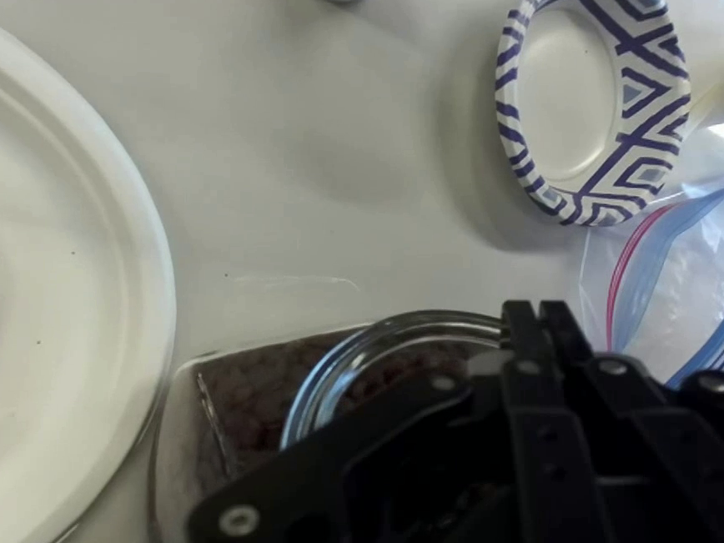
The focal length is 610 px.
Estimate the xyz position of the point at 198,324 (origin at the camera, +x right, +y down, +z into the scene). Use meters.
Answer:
(-0.072, 0.024, 0.281)

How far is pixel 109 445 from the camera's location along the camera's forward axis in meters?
0.251

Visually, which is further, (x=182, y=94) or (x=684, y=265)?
(x=684, y=265)

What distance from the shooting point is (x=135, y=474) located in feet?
0.900

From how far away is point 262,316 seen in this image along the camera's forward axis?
294 mm

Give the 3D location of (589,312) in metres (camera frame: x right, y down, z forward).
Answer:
(0.147, 0.026, 0.383)

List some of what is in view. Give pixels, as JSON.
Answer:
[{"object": "scoop", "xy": [489, 363]}]

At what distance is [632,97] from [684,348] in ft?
0.541

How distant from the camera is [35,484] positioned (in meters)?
0.247

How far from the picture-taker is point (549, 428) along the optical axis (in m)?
0.096

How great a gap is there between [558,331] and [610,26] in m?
0.294

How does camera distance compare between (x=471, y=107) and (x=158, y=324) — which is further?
(x=471, y=107)

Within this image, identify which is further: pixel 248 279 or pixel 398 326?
pixel 248 279

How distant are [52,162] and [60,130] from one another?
13 millimetres

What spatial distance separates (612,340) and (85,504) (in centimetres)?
27.4

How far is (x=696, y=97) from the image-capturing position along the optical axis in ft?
1.399

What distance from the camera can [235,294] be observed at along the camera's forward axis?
287 millimetres

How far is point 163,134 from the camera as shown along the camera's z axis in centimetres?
26.6
